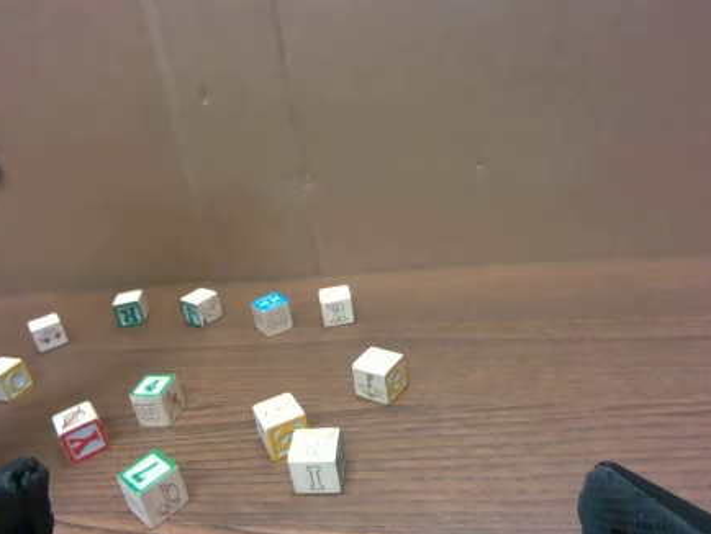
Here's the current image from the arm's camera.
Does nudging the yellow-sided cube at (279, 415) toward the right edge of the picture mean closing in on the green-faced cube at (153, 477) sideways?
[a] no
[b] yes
a
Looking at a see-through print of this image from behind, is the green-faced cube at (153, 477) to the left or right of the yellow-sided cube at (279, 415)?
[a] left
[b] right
b
